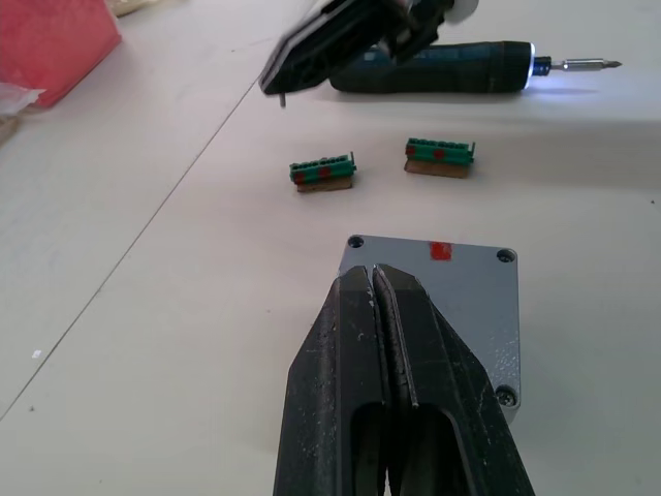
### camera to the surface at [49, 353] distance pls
25.2 cm

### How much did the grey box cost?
Can't tell from the photo.

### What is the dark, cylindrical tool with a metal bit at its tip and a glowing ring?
A powered screwdriver.

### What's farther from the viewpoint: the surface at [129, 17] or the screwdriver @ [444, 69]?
the surface at [129, 17]

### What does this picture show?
A black gripper points over a grey box with screws in its corners on a pale work surface, with two small green parts and a dark screwdriver beyond it.

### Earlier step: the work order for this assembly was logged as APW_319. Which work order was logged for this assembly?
The work order logged was APW_319.

